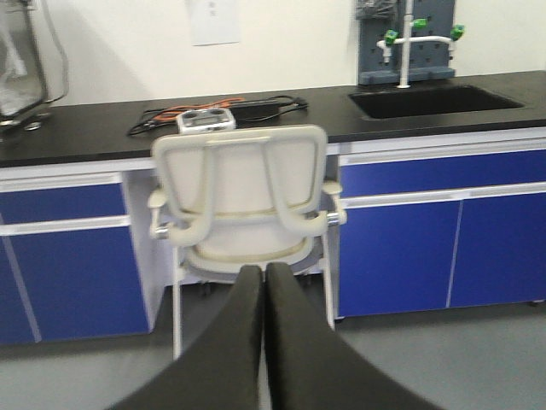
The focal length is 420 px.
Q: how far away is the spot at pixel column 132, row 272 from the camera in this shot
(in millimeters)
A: Close to 1388 millimeters.
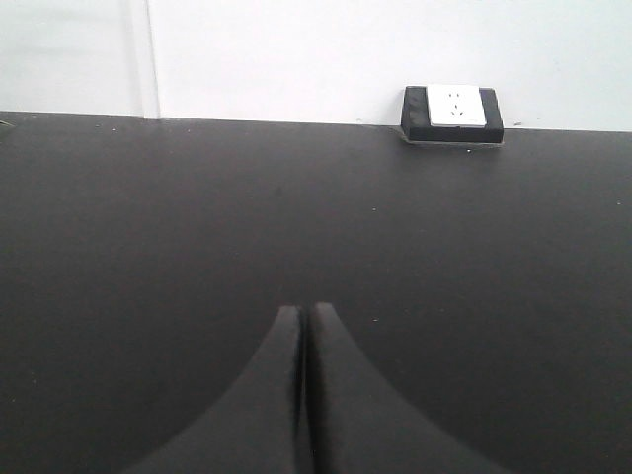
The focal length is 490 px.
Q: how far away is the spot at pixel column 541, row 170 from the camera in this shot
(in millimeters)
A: Close to 673 millimeters.
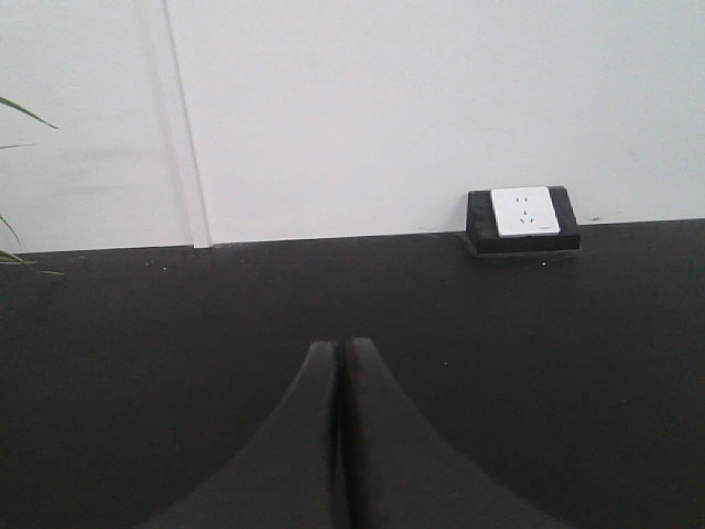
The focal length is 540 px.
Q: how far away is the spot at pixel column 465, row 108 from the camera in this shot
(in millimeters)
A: Close to 798 millimeters.
